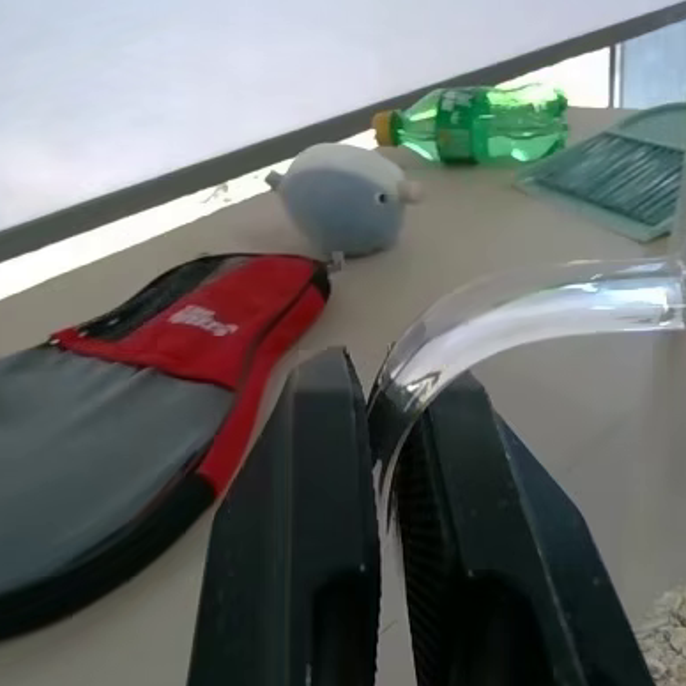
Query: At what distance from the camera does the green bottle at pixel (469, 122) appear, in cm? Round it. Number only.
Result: 56
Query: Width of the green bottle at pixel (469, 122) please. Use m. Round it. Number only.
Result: 0.06
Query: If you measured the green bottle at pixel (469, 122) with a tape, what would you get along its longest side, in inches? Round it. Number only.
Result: 6
